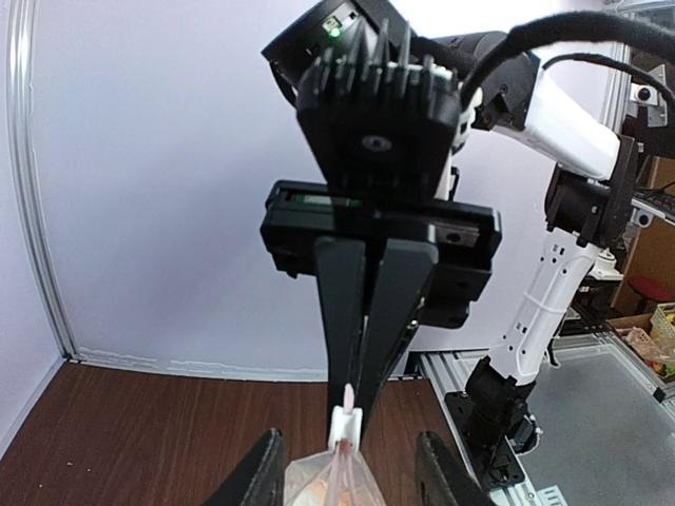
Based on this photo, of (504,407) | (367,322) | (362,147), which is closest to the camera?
(362,147)

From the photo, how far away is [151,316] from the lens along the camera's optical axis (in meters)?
0.567

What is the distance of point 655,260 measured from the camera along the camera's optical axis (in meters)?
2.051

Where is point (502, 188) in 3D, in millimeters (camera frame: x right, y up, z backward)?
(262, 127, -549)

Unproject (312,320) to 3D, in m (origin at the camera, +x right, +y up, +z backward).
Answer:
(-0.058, -0.099, -0.606)

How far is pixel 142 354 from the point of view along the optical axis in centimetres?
59.7

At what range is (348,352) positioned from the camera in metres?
0.118

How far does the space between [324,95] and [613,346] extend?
963 mm

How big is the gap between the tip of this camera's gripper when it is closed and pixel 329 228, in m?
0.079

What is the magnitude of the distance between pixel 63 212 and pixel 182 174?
0.243m

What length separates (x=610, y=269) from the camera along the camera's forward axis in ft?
3.429

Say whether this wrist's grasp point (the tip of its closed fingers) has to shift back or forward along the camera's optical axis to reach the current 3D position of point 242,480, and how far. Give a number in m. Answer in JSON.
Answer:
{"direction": "back", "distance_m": 0.028}

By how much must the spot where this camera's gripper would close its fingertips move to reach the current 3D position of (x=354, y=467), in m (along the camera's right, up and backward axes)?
(0.002, -0.015, -0.012)

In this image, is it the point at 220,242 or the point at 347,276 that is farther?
the point at 220,242

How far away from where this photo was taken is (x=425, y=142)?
0.074 meters

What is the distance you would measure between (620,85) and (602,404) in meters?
0.601

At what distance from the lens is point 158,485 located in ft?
1.173

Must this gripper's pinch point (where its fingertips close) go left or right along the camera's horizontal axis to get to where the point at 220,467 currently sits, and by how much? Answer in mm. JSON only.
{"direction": "left", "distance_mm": 170}

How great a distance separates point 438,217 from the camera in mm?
140

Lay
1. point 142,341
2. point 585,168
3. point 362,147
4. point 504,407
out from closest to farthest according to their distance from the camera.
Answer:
point 362,147, point 585,168, point 504,407, point 142,341

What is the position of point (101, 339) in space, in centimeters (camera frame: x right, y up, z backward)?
(-48.2, -15.0, -57.5)

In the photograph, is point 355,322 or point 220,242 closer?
point 355,322

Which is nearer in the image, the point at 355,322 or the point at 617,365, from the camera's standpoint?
the point at 355,322

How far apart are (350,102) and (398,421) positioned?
1.759ft

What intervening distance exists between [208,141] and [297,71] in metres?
0.366

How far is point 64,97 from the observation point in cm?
39.6

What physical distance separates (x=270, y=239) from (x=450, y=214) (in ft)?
0.244
